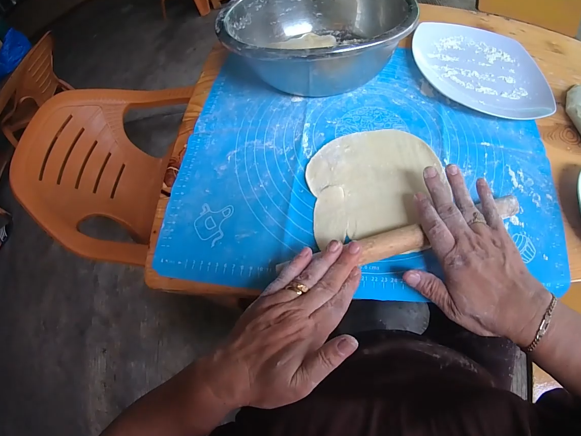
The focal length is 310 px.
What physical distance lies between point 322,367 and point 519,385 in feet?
1.731

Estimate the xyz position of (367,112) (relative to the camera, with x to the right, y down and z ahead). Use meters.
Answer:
(0.098, -0.140, 0.386)

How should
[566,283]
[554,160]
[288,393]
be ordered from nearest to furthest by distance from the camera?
[288,393], [566,283], [554,160]

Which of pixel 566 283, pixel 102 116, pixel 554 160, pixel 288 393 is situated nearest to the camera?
pixel 288 393

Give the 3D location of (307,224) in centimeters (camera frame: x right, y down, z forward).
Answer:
(1.8, 0.7, 33.6)

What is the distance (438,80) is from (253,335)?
0.401m

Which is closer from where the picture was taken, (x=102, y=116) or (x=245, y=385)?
(x=245, y=385)

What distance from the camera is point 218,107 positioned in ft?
1.418

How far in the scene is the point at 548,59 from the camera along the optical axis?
1.284 ft

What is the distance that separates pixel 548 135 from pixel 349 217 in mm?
328

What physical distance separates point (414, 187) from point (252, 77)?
0.975ft

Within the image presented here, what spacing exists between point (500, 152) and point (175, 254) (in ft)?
1.378

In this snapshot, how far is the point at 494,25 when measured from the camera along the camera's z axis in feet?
1.456

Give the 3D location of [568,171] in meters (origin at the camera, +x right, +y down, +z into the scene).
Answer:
(0.369, -0.071, 0.295)

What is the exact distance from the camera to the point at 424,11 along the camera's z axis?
47.4 centimetres

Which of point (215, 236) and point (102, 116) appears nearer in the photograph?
point (215, 236)

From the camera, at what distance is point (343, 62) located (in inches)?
12.82

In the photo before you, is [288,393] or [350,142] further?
[350,142]

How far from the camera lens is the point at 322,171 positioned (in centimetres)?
35.5

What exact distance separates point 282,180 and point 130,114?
1474 millimetres

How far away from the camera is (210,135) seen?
1.343 ft

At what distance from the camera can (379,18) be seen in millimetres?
366

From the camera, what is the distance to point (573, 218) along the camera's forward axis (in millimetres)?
274
